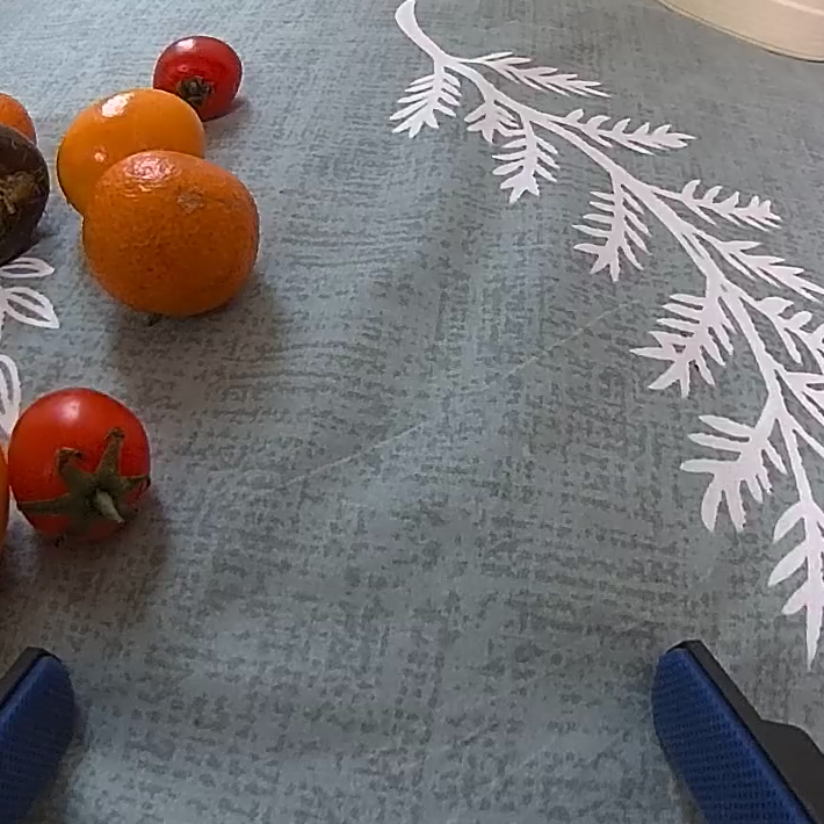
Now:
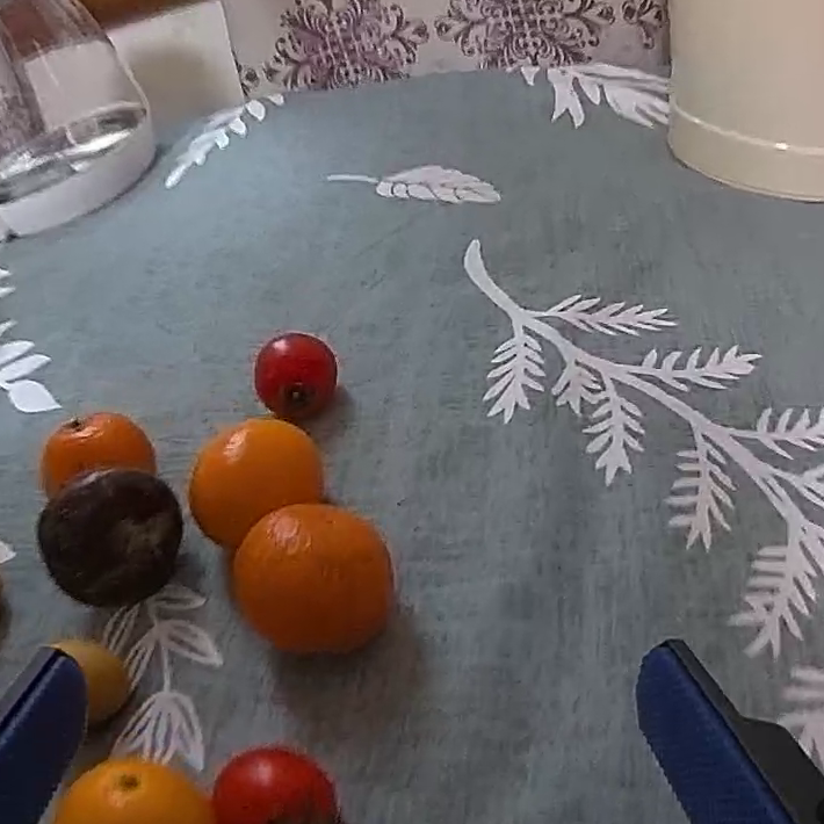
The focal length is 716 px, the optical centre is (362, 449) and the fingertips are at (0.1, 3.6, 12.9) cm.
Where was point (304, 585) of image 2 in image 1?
[153, 217]
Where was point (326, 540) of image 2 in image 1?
[187, 174]
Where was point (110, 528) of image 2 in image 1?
out of view
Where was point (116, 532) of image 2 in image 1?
out of view
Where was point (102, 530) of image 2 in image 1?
out of view
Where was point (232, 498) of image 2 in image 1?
[100, 153]
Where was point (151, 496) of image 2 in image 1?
[17, 154]
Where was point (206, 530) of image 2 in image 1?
[69, 198]
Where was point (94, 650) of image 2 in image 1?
out of view
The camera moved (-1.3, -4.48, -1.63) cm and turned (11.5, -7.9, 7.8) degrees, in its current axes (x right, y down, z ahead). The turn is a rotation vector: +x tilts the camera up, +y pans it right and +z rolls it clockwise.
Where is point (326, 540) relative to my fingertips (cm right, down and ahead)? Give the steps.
Match in image 1: (187, 174)
Lens distortion: too large to triangulate
Depth ~ 16.6 cm
Right of the camera = (x - centre x) * depth / focal length = (326 - 362) * 16.6 / 716 = -0.8 cm
Down from the camera = (y - centre y) * depth / focal length = (540 - 449) * 16.6 / 716 = 2.1 cm
Offset = (right, down, depth) - fingertips = (-0.8, 2.1, 16.6) - (0.1, 3.6, 12.9) = (-0.9, -1.5, 3.7) cm
Between the fingers? no
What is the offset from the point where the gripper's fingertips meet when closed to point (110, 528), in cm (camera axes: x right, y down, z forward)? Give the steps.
Match in image 1: out of view, so can't triangulate
Depth ~ 18.9 cm
Right of the camera ~ -7.0 cm
Down from the camera ~ 2.2 cm
Offset = (right, down, depth) - fingertips = (-7.0, 2.2, 18.9) - (0.1, 3.6, 12.9) = (-7.1, -1.4, 6.0) cm
Between the fingers? no
